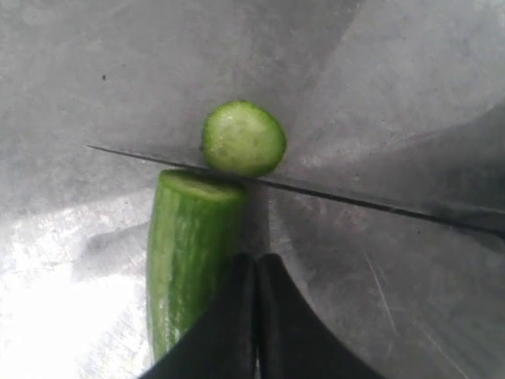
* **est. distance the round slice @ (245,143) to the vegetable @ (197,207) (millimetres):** 24
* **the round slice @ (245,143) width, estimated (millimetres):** 24
